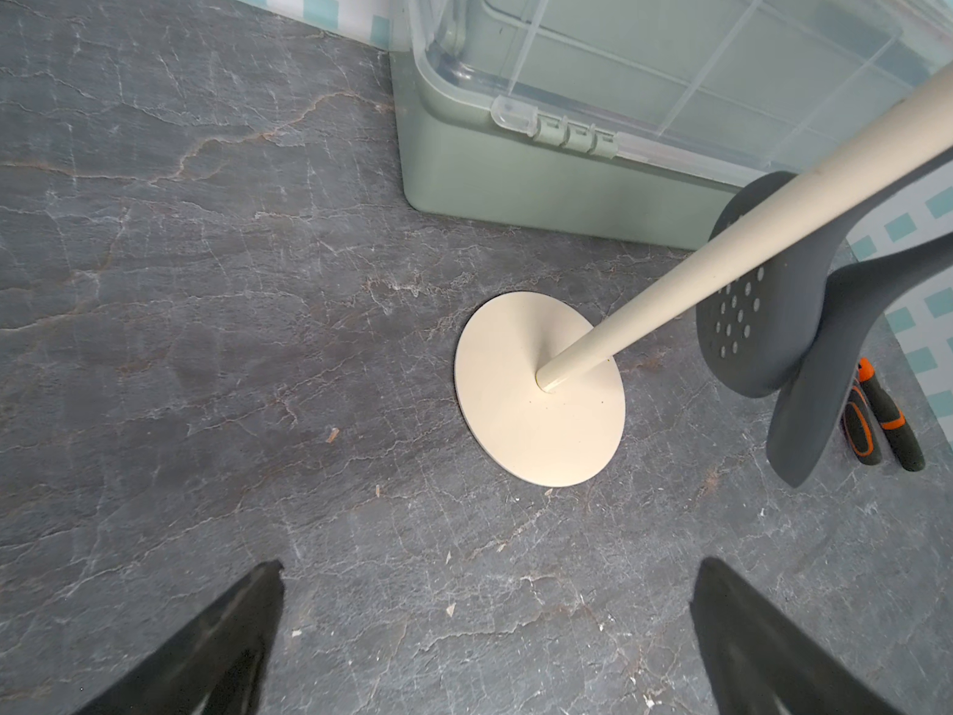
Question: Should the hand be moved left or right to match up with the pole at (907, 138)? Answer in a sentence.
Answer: The pole at (907, 138) lies to the gripper's right.

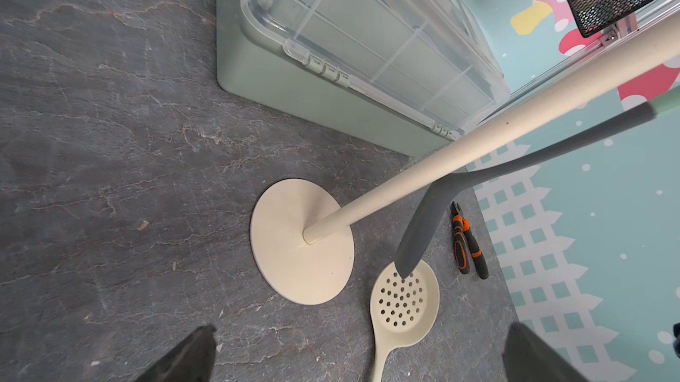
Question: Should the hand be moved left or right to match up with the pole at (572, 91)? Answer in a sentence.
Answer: The pole at (572, 91) lies to the gripper's right.

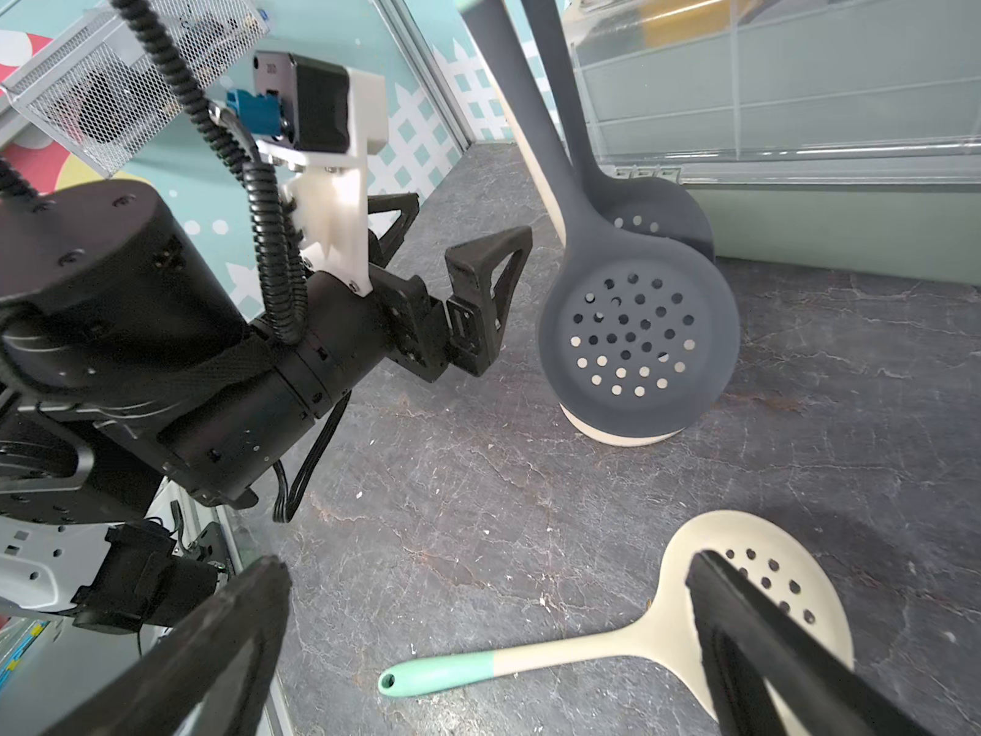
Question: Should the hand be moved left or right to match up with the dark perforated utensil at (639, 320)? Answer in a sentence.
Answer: The dark perforated utensil at (639, 320) lies to the gripper's right.

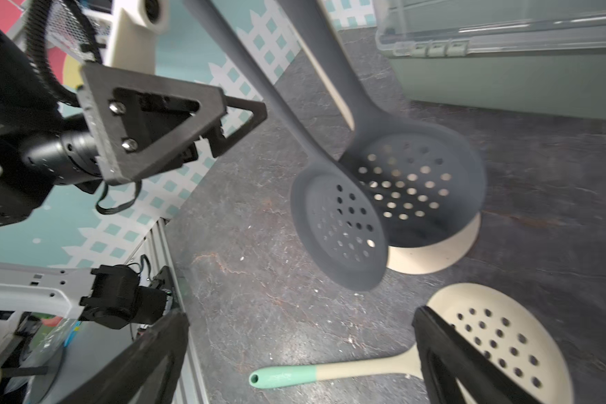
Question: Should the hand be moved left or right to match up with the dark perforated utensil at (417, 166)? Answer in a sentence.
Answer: The dark perforated utensil at (417, 166) lies to the gripper's right.

